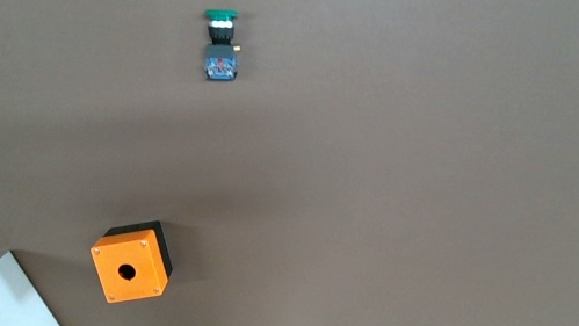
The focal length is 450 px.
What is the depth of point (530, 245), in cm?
61.7
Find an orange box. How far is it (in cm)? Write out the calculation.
Pixel: (130, 254)
Opposite edges: (125, 227), (138, 299)
Apparent size = sqrt((138 - 125)^2 + (299 - 227)^2) = 73 px
Physical size ≈ 9.4 cm
Depth = focal length * physical size / apparent size = 450 * 9.4 / 73 = 57.9 cm
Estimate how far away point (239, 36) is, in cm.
53.5
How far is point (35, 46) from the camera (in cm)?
53.4
